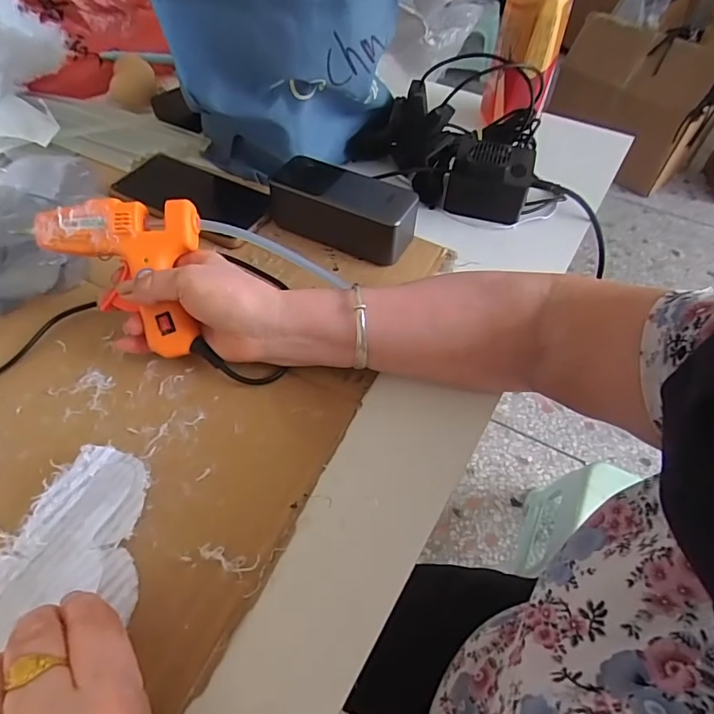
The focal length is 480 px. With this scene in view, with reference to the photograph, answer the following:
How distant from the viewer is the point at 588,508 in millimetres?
832

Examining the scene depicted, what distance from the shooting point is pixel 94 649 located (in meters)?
0.190

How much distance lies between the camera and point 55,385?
1.154ft

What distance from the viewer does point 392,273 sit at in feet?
1.431

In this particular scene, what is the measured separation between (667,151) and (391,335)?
193.1cm

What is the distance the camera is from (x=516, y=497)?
3.712ft

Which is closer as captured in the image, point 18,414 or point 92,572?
point 92,572

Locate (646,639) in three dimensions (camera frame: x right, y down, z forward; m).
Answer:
(0.127, 0.124, 0.210)

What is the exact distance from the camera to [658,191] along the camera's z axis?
1.886 m

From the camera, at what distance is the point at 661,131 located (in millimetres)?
1668

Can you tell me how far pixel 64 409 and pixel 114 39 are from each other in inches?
25.35

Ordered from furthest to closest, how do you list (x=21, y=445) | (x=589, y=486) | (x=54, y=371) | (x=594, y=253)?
1. (x=589, y=486)
2. (x=594, y=253)
3. (x=54, y=371)
4. (x=21, y=445)

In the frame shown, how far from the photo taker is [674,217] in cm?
183.2

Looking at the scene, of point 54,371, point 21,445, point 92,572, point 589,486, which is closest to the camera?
point 92,572

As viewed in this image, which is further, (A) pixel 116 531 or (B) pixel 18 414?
(B) pixel 18 414

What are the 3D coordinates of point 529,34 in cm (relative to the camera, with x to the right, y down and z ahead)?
(18.5, -34.6, 51.2)

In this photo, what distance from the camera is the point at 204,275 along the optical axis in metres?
0.317

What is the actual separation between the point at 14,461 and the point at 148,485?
3.72 inches

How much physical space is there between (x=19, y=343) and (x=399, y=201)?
336 mm

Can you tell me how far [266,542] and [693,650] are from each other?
214 millimetres

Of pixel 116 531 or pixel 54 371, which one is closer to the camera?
pixel 116 531

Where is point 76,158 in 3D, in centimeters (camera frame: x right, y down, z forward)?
(-31.4, -22.2, 53.3)

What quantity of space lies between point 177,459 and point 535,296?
0.262m
